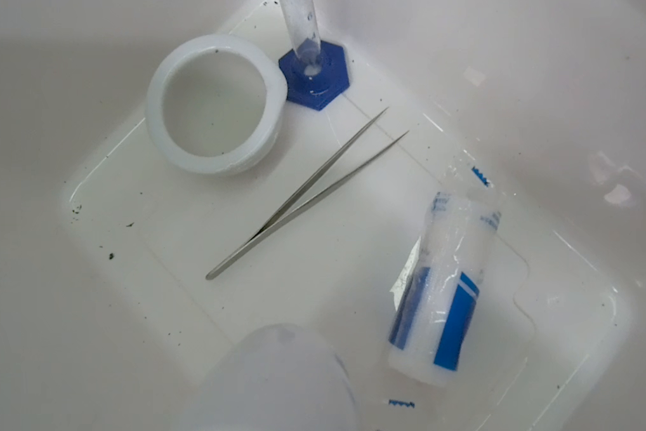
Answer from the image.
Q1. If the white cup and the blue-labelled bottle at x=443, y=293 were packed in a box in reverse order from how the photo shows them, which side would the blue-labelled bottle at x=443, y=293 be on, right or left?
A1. left

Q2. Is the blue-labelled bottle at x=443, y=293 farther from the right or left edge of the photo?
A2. left

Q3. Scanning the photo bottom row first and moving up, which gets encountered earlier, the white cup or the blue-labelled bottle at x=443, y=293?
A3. the blue-labelled bottle

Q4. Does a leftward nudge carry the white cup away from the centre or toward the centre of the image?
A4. away from the centre

